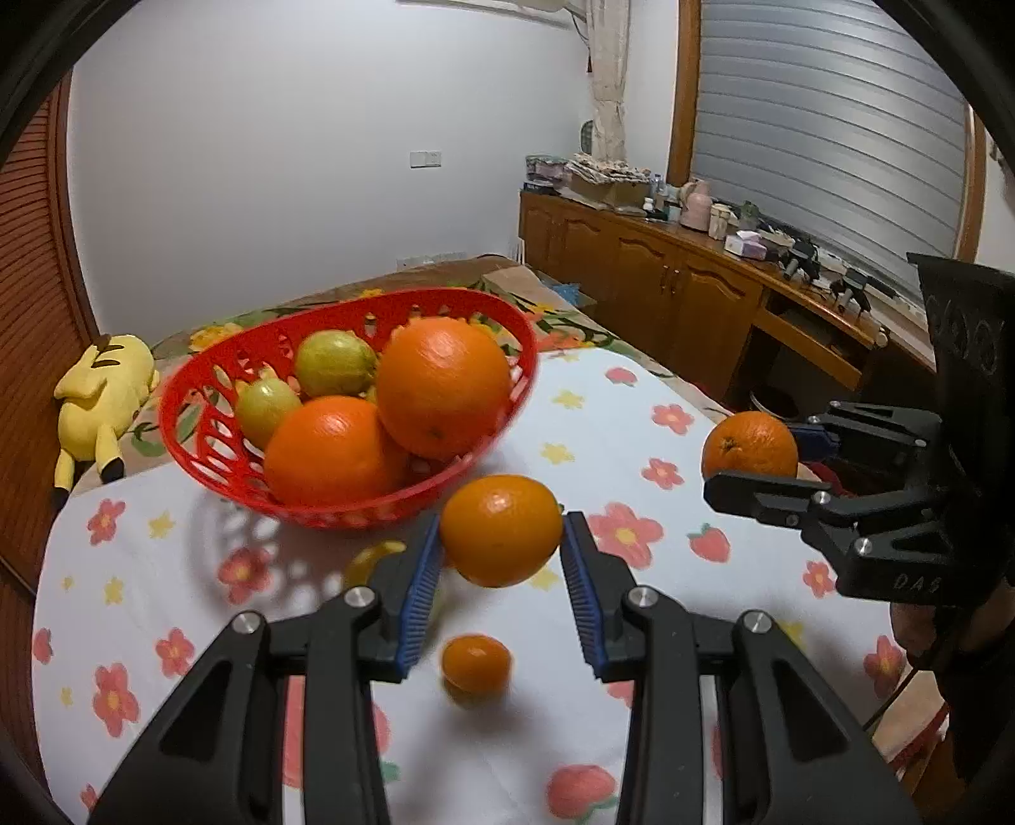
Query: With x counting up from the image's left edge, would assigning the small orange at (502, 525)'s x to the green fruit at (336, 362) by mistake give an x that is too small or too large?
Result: too large
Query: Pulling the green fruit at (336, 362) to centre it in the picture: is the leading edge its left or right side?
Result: right
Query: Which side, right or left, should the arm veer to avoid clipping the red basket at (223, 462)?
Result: right
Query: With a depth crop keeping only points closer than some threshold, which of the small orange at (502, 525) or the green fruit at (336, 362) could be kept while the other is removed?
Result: the small orange
